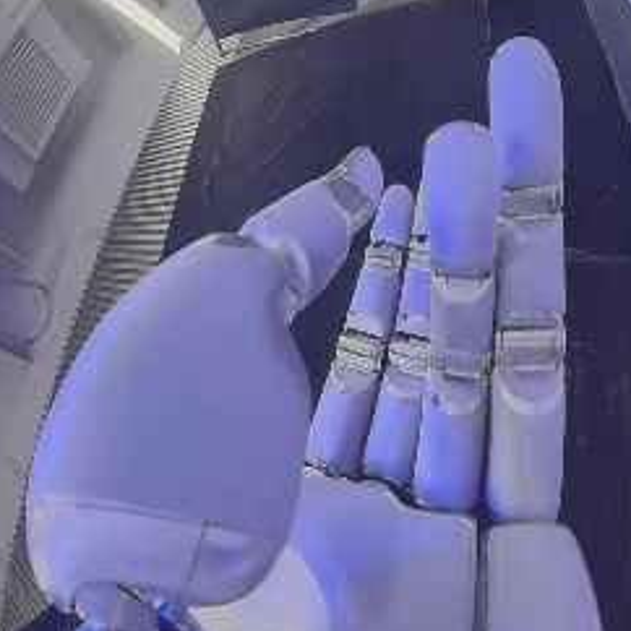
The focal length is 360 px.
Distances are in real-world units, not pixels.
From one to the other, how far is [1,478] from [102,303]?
760 mm

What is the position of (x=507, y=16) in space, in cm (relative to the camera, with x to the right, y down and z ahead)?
(56.1, -66.1, 78.5)

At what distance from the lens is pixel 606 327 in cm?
57.7

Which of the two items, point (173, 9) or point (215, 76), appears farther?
point (173, 9)

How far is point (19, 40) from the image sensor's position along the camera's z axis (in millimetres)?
1059

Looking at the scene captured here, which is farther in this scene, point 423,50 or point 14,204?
point 14,204

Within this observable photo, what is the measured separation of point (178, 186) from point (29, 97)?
97.5cm

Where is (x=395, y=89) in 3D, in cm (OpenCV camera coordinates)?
(22.0, -48.1, 86.4)

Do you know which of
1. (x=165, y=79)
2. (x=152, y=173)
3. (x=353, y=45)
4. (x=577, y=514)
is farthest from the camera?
(x=165, y=79)

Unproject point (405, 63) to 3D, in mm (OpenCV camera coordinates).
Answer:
(260, -557, 876)

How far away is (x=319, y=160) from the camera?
887 mm

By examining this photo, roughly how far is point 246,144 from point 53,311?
0.950 metres

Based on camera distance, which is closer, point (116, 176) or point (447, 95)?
point (447, 95)

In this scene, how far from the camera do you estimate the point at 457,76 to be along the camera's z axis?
79.9 cm

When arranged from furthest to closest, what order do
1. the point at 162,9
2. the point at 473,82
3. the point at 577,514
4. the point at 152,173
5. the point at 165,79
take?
the point at 162,9
the point at 165,79
the point at 152,173
the point at 473,82
the point at 577,514

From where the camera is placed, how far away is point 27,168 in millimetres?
1239

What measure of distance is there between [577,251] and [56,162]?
1.959 metres

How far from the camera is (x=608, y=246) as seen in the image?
581 millimetres

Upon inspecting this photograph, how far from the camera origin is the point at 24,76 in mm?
1134

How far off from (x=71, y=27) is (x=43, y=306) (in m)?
1.178

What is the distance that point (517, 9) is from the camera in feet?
2.549

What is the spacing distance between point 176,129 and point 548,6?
52.05 inches

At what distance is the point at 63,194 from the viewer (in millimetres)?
1332
